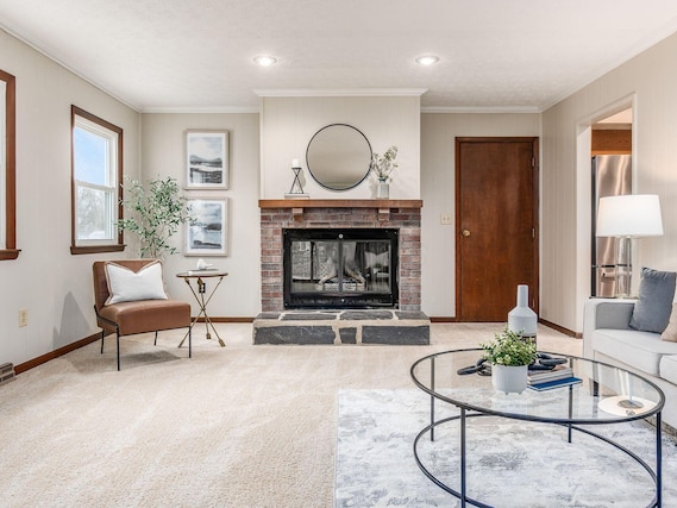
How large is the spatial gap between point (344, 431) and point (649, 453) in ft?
4.41

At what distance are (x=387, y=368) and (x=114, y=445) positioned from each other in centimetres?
194

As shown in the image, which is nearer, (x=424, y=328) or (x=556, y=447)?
(x=556, y=447)

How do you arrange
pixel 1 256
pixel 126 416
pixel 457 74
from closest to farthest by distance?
pixel 126 416, pixel 1 256, pixel 457 74

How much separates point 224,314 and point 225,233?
90cm

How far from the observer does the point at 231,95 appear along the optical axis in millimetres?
5281

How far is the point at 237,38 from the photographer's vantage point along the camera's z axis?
12.4 ft

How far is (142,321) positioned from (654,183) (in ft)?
12.6

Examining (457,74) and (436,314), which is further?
(436,314)

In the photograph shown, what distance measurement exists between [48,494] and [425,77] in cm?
412

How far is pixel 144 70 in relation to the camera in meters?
4.49

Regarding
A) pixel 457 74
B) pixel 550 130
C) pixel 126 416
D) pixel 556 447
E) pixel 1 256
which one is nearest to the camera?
pixel 556 447

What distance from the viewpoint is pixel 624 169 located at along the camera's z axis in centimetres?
484

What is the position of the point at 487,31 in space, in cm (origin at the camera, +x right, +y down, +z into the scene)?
(103, -155, 359)

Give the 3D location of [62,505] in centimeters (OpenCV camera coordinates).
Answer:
(-97, 88, 186)

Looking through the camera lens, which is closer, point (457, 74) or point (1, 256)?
point (1, 256)

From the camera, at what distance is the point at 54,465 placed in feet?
7.17

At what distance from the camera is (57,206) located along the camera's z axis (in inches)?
166

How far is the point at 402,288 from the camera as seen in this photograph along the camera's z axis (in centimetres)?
525

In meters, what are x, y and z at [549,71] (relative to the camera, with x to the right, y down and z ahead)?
(1.82, -1.57, 4.44)

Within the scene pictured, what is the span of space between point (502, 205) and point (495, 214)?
0.13 metres

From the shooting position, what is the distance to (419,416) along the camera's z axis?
2.68 m

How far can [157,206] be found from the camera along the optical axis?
17.4 ft
